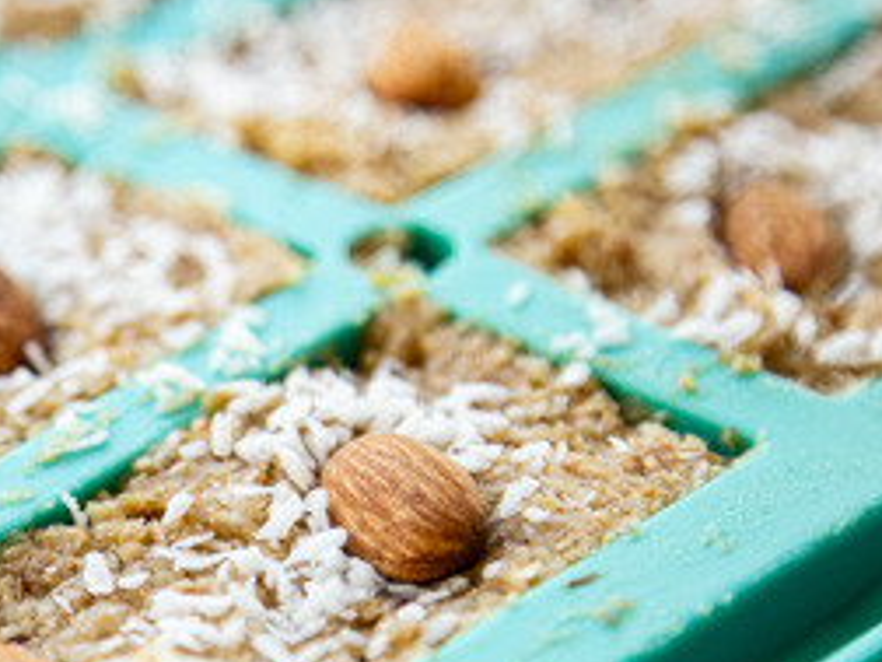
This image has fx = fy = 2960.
The distance between the lens and the toasted oat mixture @ 218,600 is 345 millimeters.
The distance from the camera to the point at 547,383 comes out to 375 millimeters.
The whole almond @ 407,509 lies at roughly 348 millimeters from the camera.
The estimated distance from the whole almond @ 407,509 to the point at 439,558 is 7 millimeters.
Going straight from the toasted oat mixture @ 218,600 to the point at 547,383 covers 58 millimeters.
In this image, the depth of the point at 439,558 is roughly 347 millimeters.
The camera sees the point at 484,359 at a depth of 381 millimeters.
